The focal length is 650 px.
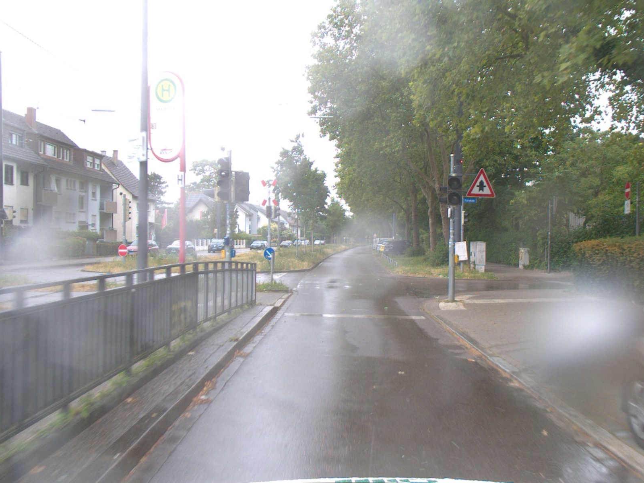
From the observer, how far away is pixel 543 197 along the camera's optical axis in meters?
30.9

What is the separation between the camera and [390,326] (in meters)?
11.7

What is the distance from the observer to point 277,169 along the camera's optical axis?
1254 inches

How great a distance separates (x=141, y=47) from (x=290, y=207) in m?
30.9

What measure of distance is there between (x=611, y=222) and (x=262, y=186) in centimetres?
1691

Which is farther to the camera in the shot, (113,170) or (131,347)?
(113,170)

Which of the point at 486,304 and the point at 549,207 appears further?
the point at 549,207

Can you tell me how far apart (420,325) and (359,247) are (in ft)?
65.7

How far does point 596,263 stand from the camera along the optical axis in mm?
17392

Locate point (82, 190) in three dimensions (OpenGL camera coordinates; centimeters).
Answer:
(-2224, 448, -6157)

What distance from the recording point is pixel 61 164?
186 ft

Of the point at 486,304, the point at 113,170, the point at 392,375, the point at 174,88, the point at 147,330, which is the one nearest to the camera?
the point at 147,330

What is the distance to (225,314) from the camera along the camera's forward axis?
11.5 meters

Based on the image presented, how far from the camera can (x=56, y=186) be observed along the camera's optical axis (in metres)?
55.8

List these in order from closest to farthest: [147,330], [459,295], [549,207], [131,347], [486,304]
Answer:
[131,347] < [147,330] < [486,304] < [459,295] < [549,207]

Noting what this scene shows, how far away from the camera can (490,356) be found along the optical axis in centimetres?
884

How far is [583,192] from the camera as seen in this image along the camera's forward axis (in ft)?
100

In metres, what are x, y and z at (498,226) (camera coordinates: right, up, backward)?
(11.88, 0.97, -43.38)

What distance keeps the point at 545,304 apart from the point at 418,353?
24.1ft

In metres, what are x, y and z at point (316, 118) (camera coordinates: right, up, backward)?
(-0.33, 6.85, -38.08)

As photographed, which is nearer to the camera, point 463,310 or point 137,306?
point 137,306

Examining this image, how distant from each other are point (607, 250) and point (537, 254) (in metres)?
15.9

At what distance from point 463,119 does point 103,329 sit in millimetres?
15285
